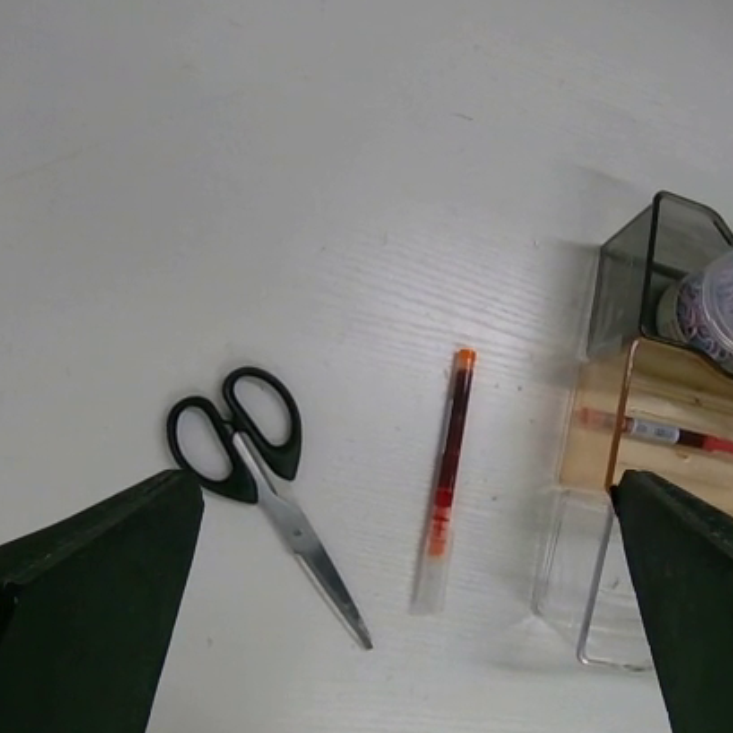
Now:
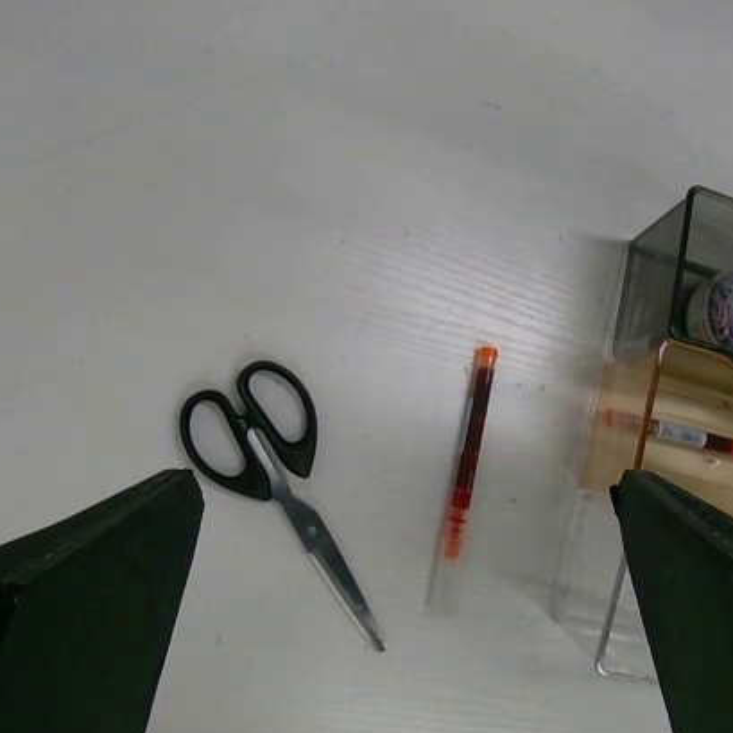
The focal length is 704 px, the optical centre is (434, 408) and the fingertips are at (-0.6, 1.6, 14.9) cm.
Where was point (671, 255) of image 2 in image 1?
[639, 258]
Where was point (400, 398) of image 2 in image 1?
[382, 401]
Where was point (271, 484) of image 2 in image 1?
[257, 487]
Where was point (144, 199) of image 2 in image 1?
[125, 211]
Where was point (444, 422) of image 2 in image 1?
[425, 423]
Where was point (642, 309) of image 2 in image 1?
[614, 310]
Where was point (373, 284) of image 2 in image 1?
[354, 290]
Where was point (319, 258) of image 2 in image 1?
[300, 266]
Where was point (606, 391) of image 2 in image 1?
[581, 390]
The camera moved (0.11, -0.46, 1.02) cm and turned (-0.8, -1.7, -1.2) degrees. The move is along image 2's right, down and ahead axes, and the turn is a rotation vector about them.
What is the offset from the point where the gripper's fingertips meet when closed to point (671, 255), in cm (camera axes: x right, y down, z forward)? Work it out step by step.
Same point in image 1: (639, 258)
Lens distortion: small
With the camera's turn undone = (639, 258) rotated by (0.8, 1.7, 1.2) degrees = (666, 251)
Shift in x = 666 - 671 = -5 px, too small to triangulate
Estimated depth ≈ 34.0 cm
Right of the camera = (x - centre x) · depth / focal length = (671 - 434) · 34.0 / 704 = 11.4 cm
Down from the camera = (y - centre y) · depth / focal length = (255 - 408) · 34.0 / 704 = -7.4 cm
Offset = (right, down, depth) - fingertips = (11.4, -7.4, 34.0) - (-0.6, 1.6, 14.9) = (12.0, -9.0, 19.1) cm
Would the fingertips close on that exact spot? no
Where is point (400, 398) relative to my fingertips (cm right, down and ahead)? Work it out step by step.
Same point in image 1: (382, 401)
Lens distortion: small
With the camera's turn undone = (382, 401) rotated by (0.8, 1.7, 1.2) degrees = (403, 390)
Shift in y = 390 - 398 = -8 px, too small to triangulate
Estimated depth ≈ 36.3 cm
Right of the camera = (x - centre x) · depth / focal length = (400 - 434) · 36.3 / 704 = -1.8 cm
Down from the camera = (y - centre y) · depth / focal length = (398 - 408) · 36.3 / 704 = -0.5 cm
Offset = (right, down, depth) - fingertips = (-1.8, -0.5, 36.3) - (-0.6, 1.6, 14.9) = (-1.2, -2.1, 21.4) cm
Would the fingertips close on that exact spot? no
